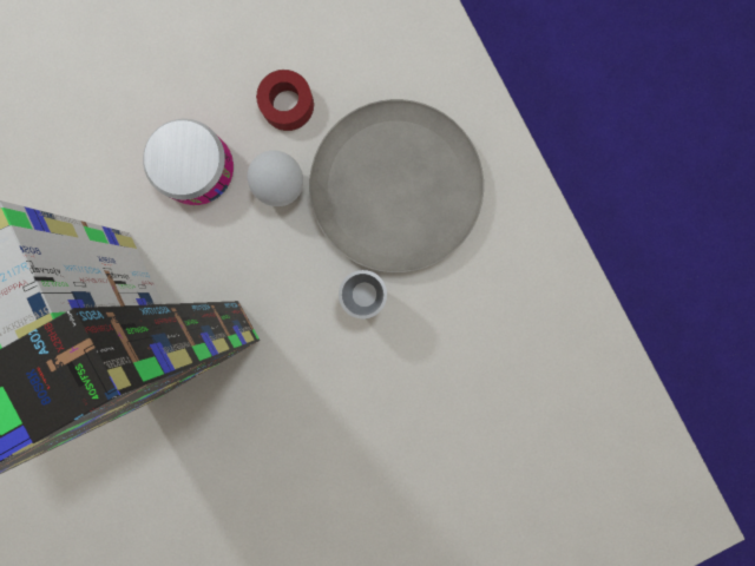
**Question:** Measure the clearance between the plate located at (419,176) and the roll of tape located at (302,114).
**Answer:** 1.2 inches

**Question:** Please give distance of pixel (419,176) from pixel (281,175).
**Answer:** 5.9 inches

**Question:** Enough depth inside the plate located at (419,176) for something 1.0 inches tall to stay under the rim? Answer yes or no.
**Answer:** no

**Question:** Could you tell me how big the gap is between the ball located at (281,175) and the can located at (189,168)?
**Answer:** 1.1 inches

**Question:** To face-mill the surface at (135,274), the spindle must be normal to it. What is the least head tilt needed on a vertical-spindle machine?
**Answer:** 90°

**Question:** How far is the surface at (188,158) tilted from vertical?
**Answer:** 90°

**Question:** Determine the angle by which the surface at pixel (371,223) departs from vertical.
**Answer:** 90°

